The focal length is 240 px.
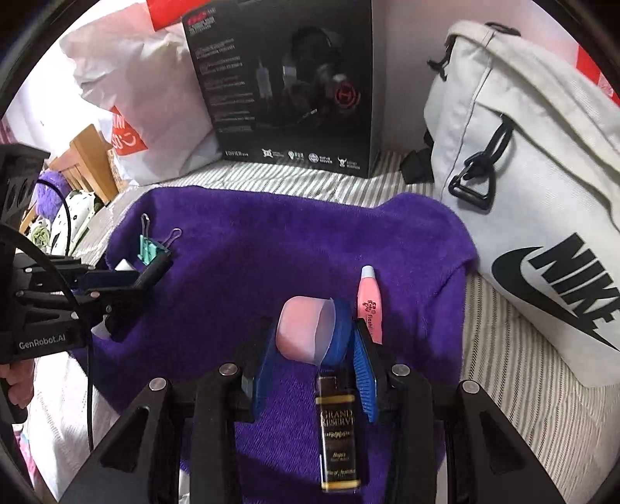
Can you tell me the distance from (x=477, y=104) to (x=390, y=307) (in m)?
0.15

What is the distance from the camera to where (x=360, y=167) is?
24.6cm

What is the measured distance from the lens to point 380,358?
8.1cm

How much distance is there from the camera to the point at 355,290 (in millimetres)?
170

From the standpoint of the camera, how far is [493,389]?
118 millimetres

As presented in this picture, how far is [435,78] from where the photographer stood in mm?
163

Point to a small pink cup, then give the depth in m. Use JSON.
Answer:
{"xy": [298, 333], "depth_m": 0.108}

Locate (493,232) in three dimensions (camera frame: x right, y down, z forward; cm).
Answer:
(12.2, -2.1, 12.9)

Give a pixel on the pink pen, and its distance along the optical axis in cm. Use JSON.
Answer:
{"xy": [369, 306], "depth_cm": 15.1}

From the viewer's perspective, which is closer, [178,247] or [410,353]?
[410,353]

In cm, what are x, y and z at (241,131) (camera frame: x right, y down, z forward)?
(-9.2, -16.5, 25.6)

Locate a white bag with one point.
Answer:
(543,193)

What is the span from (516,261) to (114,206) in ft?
1.76

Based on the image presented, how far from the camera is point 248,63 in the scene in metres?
0.17

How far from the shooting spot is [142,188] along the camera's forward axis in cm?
31.4

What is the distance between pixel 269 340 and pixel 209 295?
0.11 metres

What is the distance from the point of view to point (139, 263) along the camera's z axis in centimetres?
20.8

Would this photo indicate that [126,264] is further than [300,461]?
Yes

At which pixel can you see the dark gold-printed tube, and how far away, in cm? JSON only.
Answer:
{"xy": [339, 430], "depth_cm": 11.0}

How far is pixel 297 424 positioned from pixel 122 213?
0.38 metres

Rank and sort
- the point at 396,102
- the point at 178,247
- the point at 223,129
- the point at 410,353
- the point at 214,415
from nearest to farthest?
the point at 214,415, the point at 410,353, the point at 178,247, the point at 396,102, the point at 223,129
